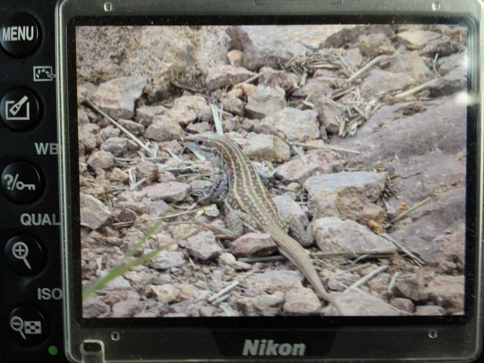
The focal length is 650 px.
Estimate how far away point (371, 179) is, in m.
0.10
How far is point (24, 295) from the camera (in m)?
0.10
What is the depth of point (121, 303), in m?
0.10
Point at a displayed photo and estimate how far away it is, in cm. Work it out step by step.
Pixel: (272, 169)
Edges: (81, 171), (464, 169)
Size in the image = √((464 - 81)² + (171 - 169)²) = 383 px
True size ≈ 6.0 cm
Depth = focal length × true size / size in the image = 650 × 6.0 / 383 = 10.2 cm
